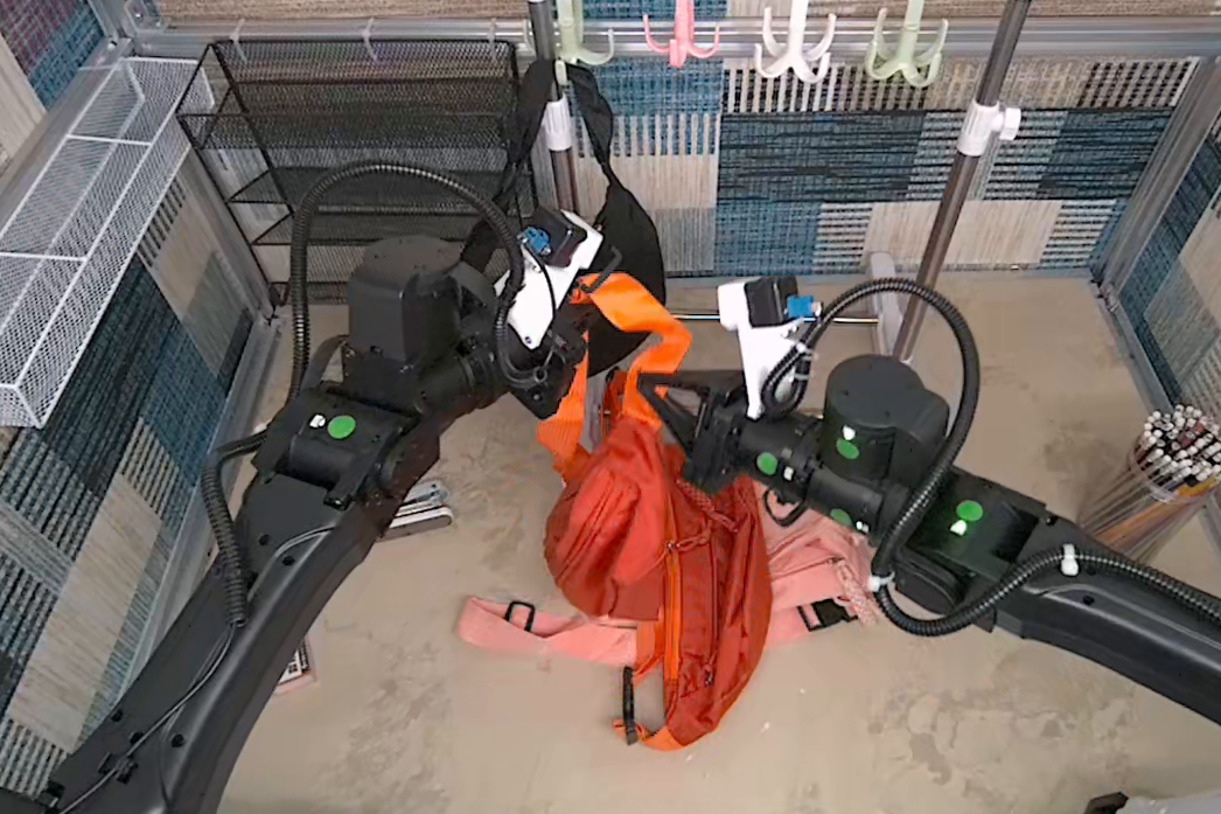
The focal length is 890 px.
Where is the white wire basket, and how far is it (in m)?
(120, 132), 0.907 m
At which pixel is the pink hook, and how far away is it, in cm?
(682, 51), 76.0 cm
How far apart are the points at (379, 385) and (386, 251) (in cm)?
8.1
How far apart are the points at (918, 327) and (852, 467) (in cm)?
54.0
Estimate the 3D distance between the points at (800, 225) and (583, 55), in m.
0.490
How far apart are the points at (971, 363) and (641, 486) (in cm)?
25.6
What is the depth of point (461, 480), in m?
1.033
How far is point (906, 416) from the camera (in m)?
0.503
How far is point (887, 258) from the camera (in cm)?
120.4
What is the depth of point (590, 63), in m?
0.791
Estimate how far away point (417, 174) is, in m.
0.503
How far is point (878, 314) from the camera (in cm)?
113.7
